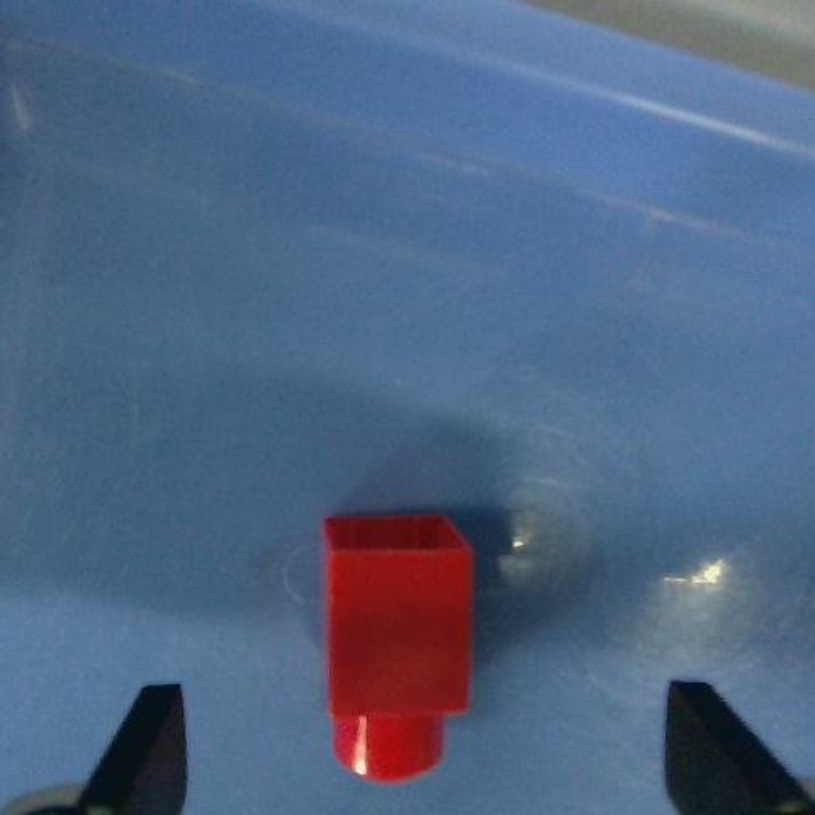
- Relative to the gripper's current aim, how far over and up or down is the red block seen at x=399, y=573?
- left: 5 mm, up: 20 mm
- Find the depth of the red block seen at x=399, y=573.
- 173 mm
